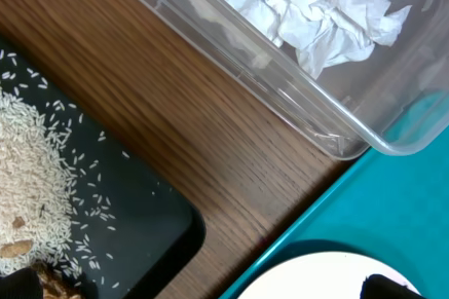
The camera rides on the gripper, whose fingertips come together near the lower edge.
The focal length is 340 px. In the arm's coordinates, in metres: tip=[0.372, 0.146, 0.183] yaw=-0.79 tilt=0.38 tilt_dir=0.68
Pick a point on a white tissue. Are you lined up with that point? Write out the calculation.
White tissue: pixel (328, 17)
Where the gripper would land: (192, 191)
Gap right in the picture: about 0.093 m
Gap up in the picture: about 0.128 m
Picture right, in the arm's axes = (cos(yaw), sin(yaw)) = (cos(-0.79), sin(-0.79)) = (0.704, -0.710)
Picture up, in the arm's axes = (-sin(yaw), cos(yaw)) = (0.710, 0.704)
Move = gap right * picture right + gap up * picture up = 0.093 * (0.704, -0.710) + 0.128 * (0.710, 0.704) = (0.156, 0.024) m
Goal = tip + move = (0.372, 0.146) + (0.156, 0.024) = (0.528, 0.170) m
Distance to move = sqrt(0.156^2 + 0.024^2) = 0.158 m
Lined up (within 0.02 m)? 0.158 >= 0.02, so no
